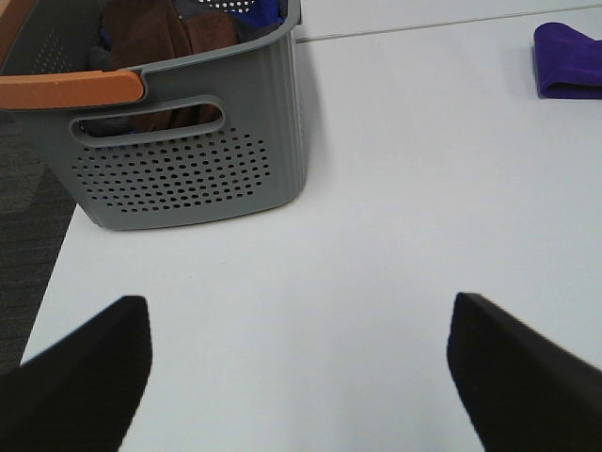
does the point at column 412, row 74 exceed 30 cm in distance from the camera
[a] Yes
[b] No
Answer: [a]
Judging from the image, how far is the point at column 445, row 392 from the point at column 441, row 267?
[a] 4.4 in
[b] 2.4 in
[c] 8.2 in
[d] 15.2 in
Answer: [a]
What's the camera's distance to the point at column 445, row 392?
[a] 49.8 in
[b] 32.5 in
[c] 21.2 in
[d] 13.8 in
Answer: [d]
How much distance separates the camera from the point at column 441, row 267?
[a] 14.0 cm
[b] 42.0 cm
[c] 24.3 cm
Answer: [b]
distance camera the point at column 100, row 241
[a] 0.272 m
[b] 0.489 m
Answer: [b]
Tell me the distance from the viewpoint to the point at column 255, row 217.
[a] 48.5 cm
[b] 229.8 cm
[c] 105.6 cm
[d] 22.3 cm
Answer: [a]
